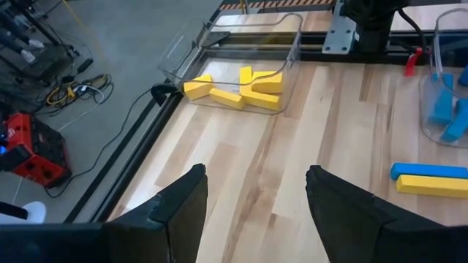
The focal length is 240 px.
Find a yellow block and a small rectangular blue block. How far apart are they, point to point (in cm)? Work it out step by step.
Yellow block: at (429, 185), depth ≈ 28.6 cm
Small rectangular blue block: at (402, 168), depth ≈ 30.6 cm
Difference across the image ≈ 2.6 cm
Depth difference = 30.6 − 28.6 = 2.0 cm
Total distance = √(difference across the image² + depth difference²) = √(2.6² + 2.0²) = 3.3 cm
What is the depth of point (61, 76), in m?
2.67
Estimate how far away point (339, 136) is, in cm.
38.3
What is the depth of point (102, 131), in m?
1.94
